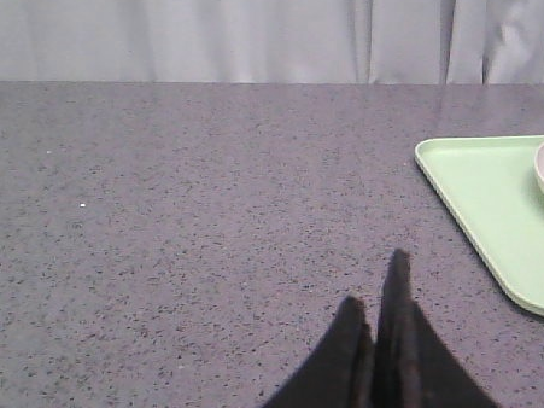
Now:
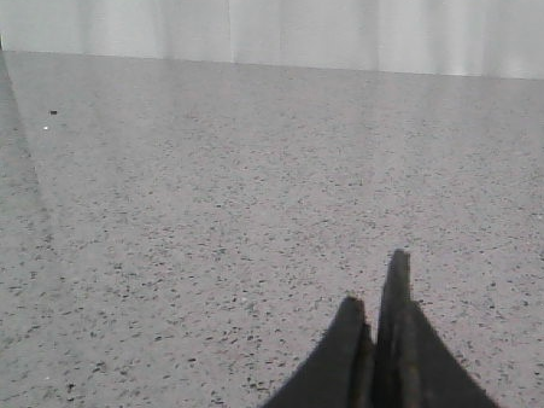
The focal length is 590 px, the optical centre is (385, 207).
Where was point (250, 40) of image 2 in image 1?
out of view
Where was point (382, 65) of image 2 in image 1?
[160, 74]
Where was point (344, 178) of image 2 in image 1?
[113, 263]
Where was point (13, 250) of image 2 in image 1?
out of view
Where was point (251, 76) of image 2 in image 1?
[2, 102]
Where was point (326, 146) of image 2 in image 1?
[93, 215]
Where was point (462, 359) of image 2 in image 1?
out of view
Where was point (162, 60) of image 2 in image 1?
out of view
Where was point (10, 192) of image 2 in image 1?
out of view
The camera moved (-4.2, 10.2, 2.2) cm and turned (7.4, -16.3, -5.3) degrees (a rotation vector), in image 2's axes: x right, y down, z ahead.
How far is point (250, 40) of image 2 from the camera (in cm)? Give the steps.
In image 1: out of view, so can't triangulate
Depth by eye ≈ 73.1 cm
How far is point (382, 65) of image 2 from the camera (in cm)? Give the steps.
In image 1: (160, 74)
Lens distortion: small
Corrected for the turn = (160, 74) rotated by (-7.4, 16.3, 5.3) degrees = (349, 147)
Disparity in y = 147 − 65 = 82 px
Pixels from centre = 147 − 207 = -60 px
Depth = (focal length × move down − pixels from centre × move ahead) ÷ disparity = (590 × 10.2 − (-60) × 2.2) ÷ 82 = (6018 − (-132)) ÷ 82 = 6150 ÷ 82 = 75.0 cm
